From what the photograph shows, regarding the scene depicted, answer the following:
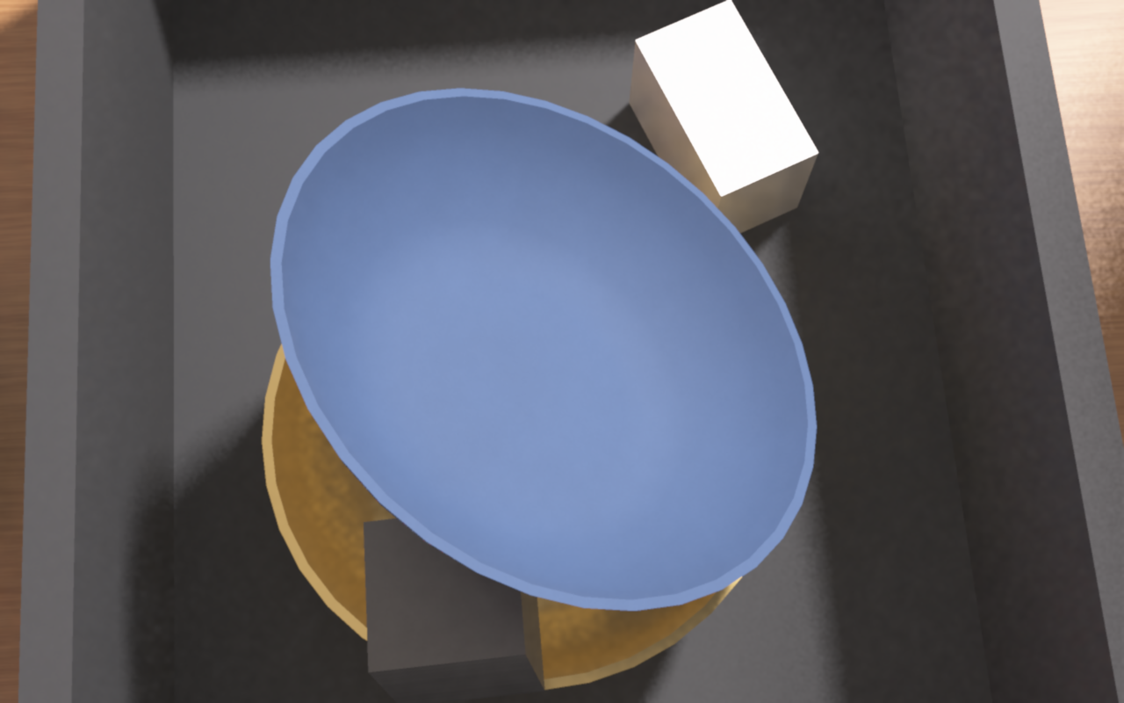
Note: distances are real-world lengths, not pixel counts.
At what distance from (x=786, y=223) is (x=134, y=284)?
232 millimetres

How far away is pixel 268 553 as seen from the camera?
0.538 metres

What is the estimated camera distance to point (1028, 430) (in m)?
0.467

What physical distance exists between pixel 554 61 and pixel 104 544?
25.4cm

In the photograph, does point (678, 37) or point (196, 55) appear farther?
point (196, 55)

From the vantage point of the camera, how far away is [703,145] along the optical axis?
20.97 inches

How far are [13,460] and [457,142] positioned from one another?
0.205 meters

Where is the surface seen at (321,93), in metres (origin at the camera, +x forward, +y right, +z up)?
(0.590, -0.090, 0.097)

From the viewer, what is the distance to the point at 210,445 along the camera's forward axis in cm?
54.9

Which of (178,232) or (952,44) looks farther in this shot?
(178,232)

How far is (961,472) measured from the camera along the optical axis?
542 millimetres

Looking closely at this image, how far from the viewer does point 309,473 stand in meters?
0.513

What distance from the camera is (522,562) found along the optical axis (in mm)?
414

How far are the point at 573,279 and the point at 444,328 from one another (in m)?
0.052

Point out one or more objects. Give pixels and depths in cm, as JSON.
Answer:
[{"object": "block", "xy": [721, 116], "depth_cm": 53.6}]

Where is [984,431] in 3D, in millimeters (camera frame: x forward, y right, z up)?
(512, 138, -26)

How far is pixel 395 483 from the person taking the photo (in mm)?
411

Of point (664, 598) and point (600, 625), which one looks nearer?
point (664, 598)
